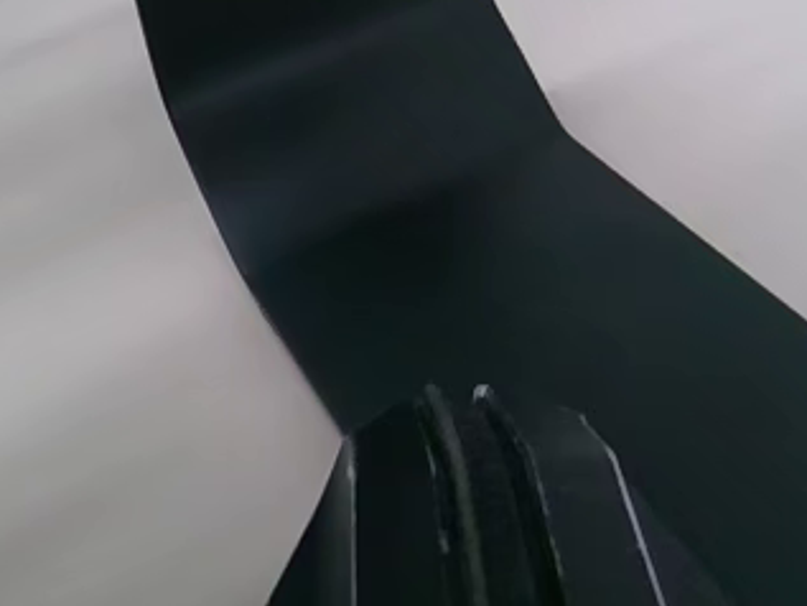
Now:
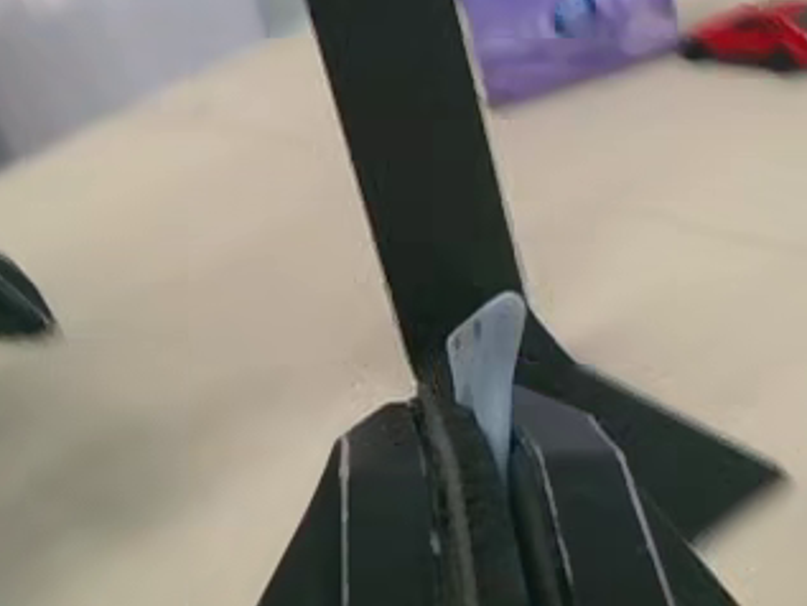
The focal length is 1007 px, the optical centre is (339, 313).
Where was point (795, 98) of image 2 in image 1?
out of view
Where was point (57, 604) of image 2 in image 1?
out of view
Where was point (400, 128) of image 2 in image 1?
out of view
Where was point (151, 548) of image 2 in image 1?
out of view
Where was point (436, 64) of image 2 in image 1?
out of view
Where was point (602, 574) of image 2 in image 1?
on the gripper
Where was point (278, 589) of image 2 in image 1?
on the gripper
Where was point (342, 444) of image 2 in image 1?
on the gripper
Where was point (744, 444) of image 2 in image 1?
out of view
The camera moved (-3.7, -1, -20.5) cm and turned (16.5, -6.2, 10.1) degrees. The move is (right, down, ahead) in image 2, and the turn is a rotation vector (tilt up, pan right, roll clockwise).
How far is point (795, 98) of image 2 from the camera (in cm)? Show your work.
In image 1: out of view, so can't triangulate
Depth by eye ≈ 48.6 cm
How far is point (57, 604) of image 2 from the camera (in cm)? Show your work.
In image 1: out of view, so can't triangulate
Depth by eye ≈ 33.2 cm
